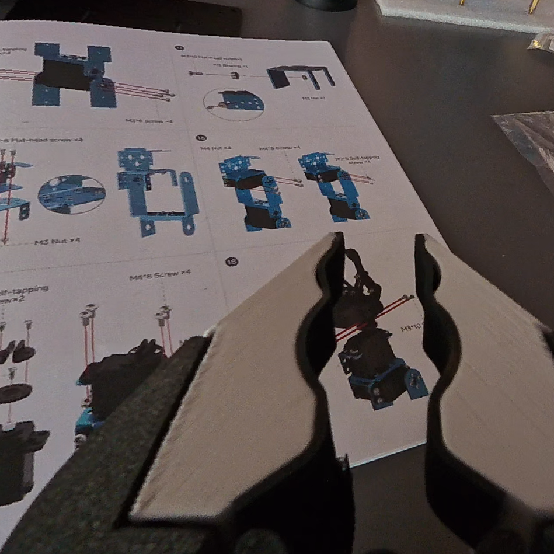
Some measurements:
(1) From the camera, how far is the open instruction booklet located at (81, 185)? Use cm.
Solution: The camera is 23.1 cm from the open instruction booklet located at (81, 185).
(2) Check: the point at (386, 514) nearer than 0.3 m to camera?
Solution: Yes
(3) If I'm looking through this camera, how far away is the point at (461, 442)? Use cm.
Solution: Somewhere near 6.7 cm.
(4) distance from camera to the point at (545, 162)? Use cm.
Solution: It's roughly 26.0 cm from the lens.
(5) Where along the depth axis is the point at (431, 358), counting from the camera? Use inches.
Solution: Close to 4.2 in.
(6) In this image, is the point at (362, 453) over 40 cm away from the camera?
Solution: No
